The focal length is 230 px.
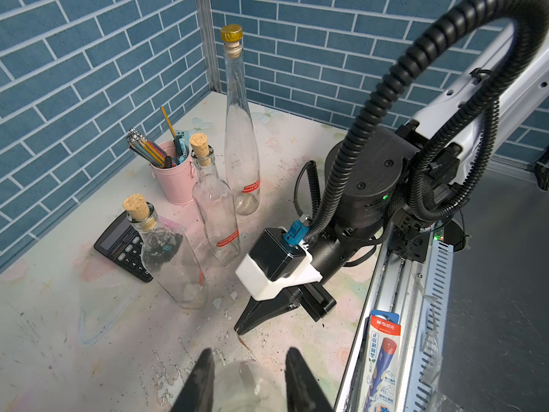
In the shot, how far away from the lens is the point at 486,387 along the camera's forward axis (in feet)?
1.265

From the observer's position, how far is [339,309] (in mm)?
444

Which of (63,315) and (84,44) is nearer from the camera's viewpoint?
(63,315)

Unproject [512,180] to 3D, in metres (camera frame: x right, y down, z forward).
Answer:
(0.599, -0.058, 0.663)

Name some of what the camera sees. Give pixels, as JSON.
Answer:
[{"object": "bottle", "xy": [245, 386]}]

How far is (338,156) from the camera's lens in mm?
114

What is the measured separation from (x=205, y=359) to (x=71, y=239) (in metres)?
0.620

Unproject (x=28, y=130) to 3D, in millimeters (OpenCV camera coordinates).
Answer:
(-513, -148, 437)

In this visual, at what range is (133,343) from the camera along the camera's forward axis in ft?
1.258

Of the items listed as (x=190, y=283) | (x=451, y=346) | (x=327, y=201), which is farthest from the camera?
(x=451, y=346)

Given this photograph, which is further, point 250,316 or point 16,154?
point 16,154

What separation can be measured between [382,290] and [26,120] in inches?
30.88

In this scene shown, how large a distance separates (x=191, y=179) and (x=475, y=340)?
0.627m

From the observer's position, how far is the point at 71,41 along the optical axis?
0.462 meters

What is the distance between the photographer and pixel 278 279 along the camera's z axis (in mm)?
180

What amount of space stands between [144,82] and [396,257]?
2.543ft

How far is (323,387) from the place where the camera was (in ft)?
1.214

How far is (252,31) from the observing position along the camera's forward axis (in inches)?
29.35
